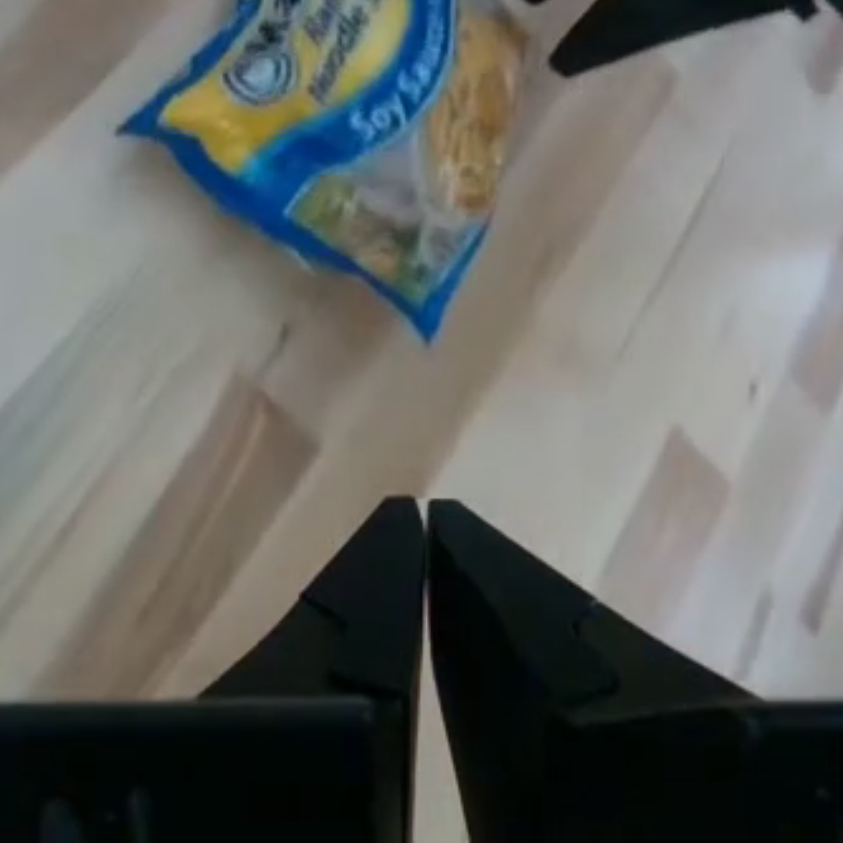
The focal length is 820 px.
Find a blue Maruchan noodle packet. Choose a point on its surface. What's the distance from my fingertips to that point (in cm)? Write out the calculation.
Where the fingertips would meet: pixel (422, 541), depth ≈ 11.0 cm
Blue Maruchan noodle packet: pixel (330, 117), depth ≈ 26.2 cm
Forward = object depth - fingertip depth = 26.2 - 11.0 = 15.2 cm
Right of the fingertips ≈ -1.5 cm
Down from the fingertips ≈ -10.9 cm
Total distance = √(forward² + right² + down²) = √(15.2² + (-1.5)² + (-10.9)²) = 18.8 cm
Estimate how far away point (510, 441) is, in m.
0.341
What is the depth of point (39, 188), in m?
0.259
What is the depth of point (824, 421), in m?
0.453
